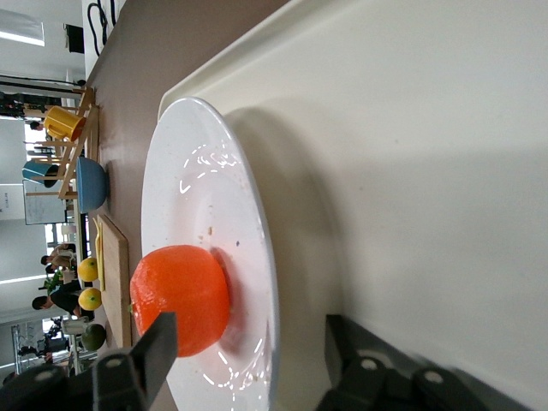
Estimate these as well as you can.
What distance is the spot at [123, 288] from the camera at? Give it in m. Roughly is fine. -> Roughly 0.60m.
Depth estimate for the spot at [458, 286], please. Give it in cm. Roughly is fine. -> Roughly 10cm.
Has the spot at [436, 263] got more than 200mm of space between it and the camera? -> No.
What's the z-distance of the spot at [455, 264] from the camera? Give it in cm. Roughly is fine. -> Roughly 10cm.
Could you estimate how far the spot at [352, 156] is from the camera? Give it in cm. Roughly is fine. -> Roughly 13cm.
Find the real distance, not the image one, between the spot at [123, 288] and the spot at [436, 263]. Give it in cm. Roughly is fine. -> Roughly 61cm.
